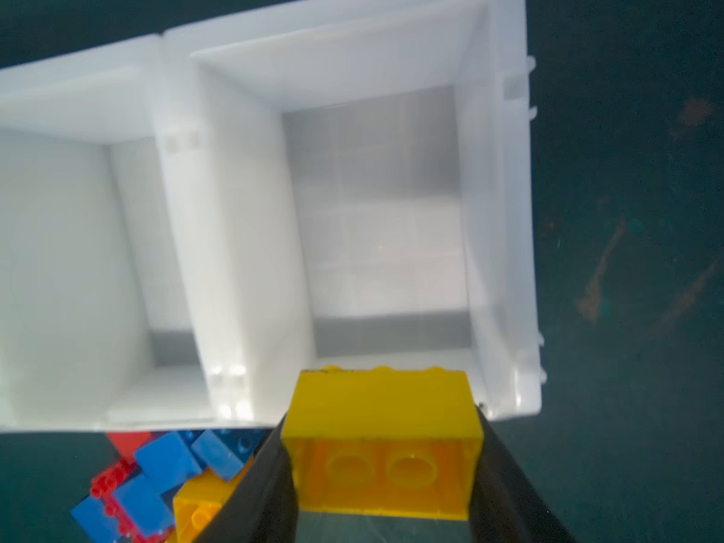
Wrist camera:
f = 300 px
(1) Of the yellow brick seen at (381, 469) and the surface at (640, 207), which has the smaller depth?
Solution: For the yellow brick seen at (381, 469) versus the surface at (640, 207), closer to the camera is the yellow brick seen at (381, 469).
